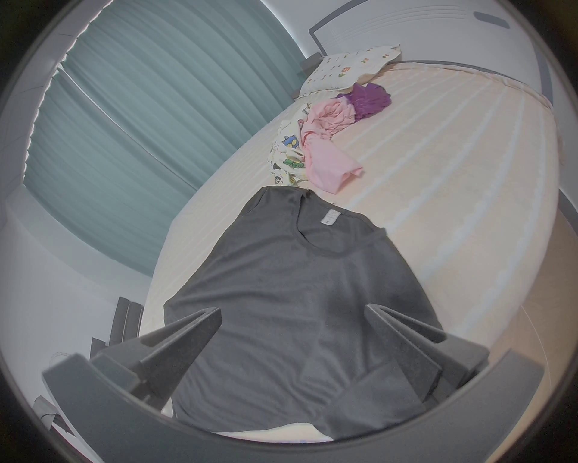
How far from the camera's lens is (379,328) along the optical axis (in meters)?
0.072

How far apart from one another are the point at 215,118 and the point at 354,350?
1685 mm

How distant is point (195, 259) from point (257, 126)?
1375 mm

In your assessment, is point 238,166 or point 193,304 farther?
point 238,166

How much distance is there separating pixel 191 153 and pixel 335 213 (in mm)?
1581

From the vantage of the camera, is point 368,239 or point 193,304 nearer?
point 368,239

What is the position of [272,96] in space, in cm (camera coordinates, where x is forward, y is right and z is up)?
(117.5, -15.1, 127.0)

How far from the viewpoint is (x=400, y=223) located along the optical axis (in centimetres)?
18.3

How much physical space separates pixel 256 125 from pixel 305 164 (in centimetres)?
134.8

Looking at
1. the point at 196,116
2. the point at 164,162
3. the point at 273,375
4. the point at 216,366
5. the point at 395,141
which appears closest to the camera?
the point at 273,375

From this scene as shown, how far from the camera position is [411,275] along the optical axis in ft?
0.469

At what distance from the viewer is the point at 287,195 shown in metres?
0.339

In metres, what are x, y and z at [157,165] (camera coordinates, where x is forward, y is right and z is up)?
(1.173, -1.285, 0.648)

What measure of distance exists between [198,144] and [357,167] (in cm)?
153.8

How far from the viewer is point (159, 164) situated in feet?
3.846

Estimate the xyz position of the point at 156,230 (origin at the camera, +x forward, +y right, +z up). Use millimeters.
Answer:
(1569, -1636, 14)

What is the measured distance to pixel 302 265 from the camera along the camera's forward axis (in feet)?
0.774

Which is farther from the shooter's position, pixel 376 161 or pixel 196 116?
pixel 196 116

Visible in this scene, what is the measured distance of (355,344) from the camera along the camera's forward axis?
0.137 m

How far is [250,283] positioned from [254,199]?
8.85 inches

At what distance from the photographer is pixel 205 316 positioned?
0.243 feet

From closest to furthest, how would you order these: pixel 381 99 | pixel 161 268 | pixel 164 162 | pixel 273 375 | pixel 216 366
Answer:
pixel 273 375 < pixel 216 366 < pixel 381 99 < pixel 161 268 < pixel 164 162

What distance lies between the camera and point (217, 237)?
0.463m
